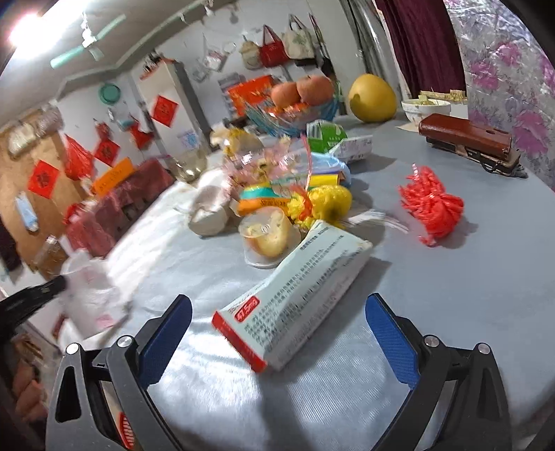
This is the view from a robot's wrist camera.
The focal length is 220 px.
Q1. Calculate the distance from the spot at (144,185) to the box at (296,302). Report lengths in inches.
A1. Approx. 73.4 inches

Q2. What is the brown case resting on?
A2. The brown case is on the gray table.

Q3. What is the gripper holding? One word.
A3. Nothing

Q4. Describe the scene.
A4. A gray table in a room holds a pile of colorful packets and small items, with a basket of round fruit behind them. A red and white packet lies near the black and blue gripper, and a crumpled red item and a brown case are off to the right. Bags hang on the wall and red diamond-shaped decorations are visible in the background.

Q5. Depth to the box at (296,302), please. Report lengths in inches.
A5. Approx. 4.5 inches

